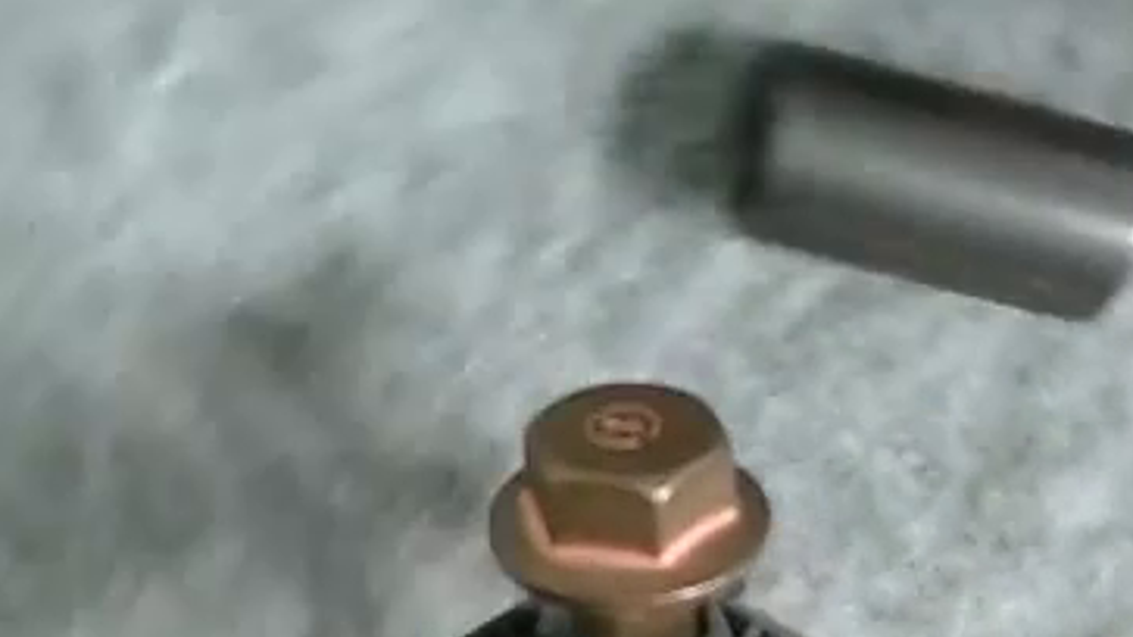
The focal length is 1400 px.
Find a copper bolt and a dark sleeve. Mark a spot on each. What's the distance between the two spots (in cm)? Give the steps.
Copper bolt: pixel (635, 532), depth ≈ 10.6 cm
Dark sleeve: pixel (947, 220), depth ≈ 12.0 cm
Difference in the image plane ≈ 3.7 cm
Depth difference = 12.0 − 10.6 = 1.4 cm
Total distance = √(difference in the image plane² + depth difference²) = √(3.7² + 1.4²) = 4.0 cm
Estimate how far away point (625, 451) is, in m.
0.107
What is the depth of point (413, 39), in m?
0.124
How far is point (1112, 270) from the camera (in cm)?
12.3
